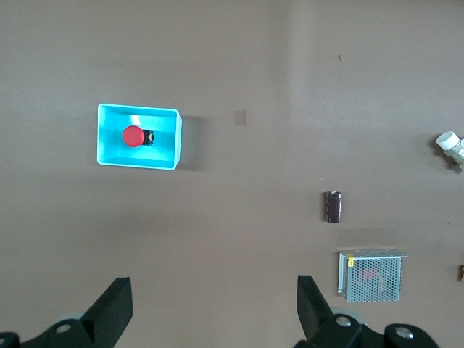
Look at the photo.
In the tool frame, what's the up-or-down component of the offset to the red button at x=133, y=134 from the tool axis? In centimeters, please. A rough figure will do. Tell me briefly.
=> Estimate: 11 cm up.
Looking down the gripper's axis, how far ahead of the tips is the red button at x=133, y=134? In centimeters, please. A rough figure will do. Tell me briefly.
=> 35 cm along the approach axis.
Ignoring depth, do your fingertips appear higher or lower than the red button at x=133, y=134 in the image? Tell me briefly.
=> The fingertips are lower in the image.
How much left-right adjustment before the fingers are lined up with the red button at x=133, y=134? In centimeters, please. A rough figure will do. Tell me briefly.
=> Close to 17 cm left.
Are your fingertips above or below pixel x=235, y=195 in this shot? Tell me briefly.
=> The fingertips appear below pixel x=235, y=195 in the shot.
